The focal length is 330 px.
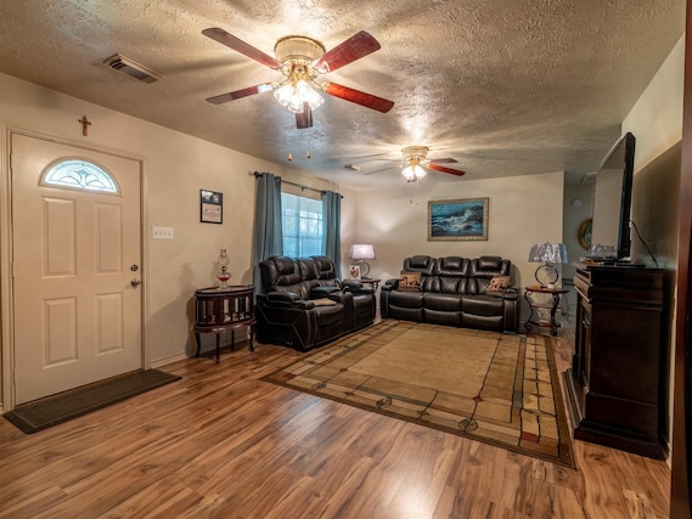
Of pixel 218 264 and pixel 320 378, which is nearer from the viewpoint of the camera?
pixel 320 378

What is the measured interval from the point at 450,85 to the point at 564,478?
2574mm

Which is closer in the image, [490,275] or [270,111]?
[270,111]

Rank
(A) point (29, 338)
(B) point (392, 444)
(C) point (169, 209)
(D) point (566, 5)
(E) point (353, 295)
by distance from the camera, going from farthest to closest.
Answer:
(E) point (353, 295)
(C) point (169, 209)
(A) point (29, 338)
(B) point (392, 444)
(D) point (566, 5)

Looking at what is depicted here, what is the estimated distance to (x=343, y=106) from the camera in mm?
2762

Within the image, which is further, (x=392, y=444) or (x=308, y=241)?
(x=308, y=241)

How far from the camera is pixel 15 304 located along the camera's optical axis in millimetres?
2415

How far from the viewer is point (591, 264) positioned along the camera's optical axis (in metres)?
2.28

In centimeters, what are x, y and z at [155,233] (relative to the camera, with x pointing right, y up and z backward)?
(-194, 26, -330)

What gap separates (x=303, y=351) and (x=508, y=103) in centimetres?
317

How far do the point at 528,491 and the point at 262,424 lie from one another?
1.60 metres

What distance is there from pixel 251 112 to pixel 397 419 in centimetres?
279

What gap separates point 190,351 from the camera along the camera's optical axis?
3.64 m

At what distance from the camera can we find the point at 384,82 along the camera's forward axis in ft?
7.79

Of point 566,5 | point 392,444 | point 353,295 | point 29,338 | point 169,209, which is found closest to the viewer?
point 566,5

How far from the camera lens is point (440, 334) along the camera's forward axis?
178 inches

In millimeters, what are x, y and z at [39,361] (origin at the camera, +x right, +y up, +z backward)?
(-2420, -806, -2546)

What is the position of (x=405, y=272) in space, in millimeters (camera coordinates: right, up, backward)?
(1072, -242, -5934)

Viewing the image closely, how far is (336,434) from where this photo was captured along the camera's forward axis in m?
2.15

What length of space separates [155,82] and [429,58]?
1966 millimetres

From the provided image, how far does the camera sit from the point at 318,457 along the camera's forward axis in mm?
1907

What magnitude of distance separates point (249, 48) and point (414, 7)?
85cm

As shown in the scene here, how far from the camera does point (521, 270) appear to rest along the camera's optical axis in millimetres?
5459
